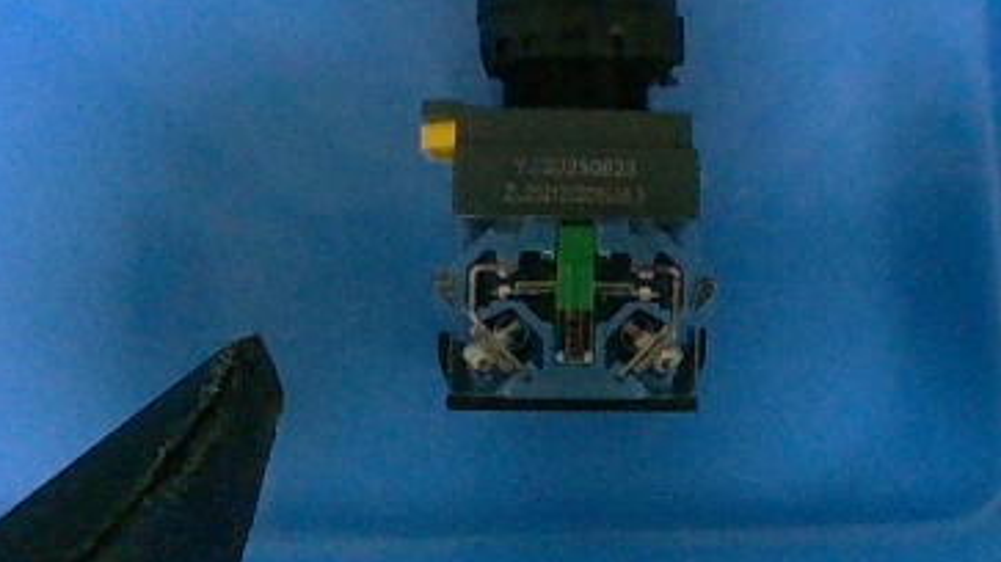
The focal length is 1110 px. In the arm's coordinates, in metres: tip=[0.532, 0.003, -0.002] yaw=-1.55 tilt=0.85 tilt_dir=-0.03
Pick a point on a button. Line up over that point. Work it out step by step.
Button: at (566, 161)
Where the gripper would land: (654, 388)
Error right in the image ≈ -0.011 m
Error up in the image ≈ 0.028 m
Image right, in the arm's axes = (cos(yaw), sin(yaw)) = (cos(-1.55), sin(-1.55)) = (0.021, -1.000)
Image up, in the arm's axes = (-sin(yaw), cos(yaw)) = (1.000, 0.021)
Move = error right * image right + error up * image up = -0.011 * (0.021, -1.000) + 0.028 * (1.000, 0.021) = (0.028, 0.012) m
Goal = tip + move = (0.532, 0.003) + (0.028, 0.012) = (0.560, 0.015) m
Length of the move = sqrt(0.028^2 + 0.012^2) = 0.030 m
Already lined up (within 0.02 m)? 0.030 >= 0.02, so no
